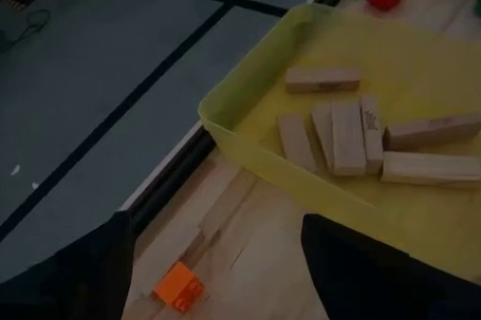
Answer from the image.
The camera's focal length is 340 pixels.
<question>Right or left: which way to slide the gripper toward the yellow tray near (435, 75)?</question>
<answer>right</answer>
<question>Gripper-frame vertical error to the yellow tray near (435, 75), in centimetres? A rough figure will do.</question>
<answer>3 centimetres up</answer>
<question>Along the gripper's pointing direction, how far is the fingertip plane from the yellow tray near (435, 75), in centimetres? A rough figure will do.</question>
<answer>24 centimetres</answer>
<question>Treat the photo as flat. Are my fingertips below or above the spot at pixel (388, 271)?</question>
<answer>above</answer>
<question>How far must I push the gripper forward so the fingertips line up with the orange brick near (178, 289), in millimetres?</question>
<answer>130 millimetres</answer>
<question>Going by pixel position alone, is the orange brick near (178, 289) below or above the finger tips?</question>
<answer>below</answer>
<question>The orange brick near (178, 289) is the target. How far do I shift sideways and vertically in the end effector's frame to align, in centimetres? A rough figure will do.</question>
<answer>2 centimetres left / 13 centimetres down</answer>
